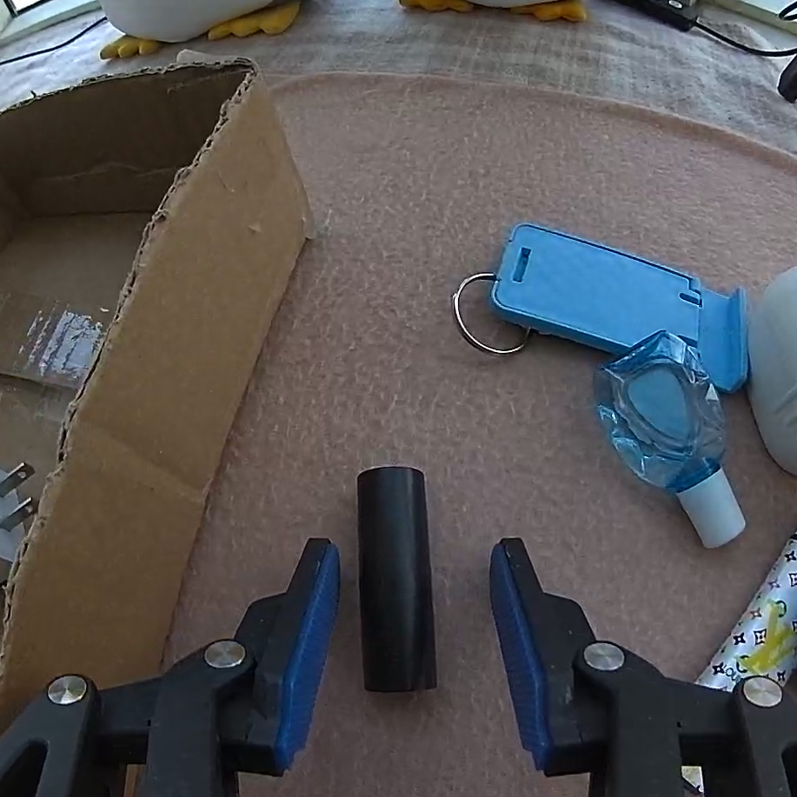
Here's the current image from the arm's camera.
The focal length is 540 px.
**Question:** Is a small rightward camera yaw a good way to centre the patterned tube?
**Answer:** Yes.

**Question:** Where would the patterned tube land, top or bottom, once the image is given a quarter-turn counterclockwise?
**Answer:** Top.

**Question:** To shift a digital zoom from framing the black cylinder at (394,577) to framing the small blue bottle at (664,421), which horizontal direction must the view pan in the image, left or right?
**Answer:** Right.

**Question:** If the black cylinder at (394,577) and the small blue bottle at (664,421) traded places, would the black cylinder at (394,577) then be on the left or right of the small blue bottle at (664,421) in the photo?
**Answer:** Right.

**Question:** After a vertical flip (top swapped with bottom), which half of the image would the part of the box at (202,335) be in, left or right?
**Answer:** Left.

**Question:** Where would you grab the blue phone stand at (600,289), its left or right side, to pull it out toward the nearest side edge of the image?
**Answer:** Right.

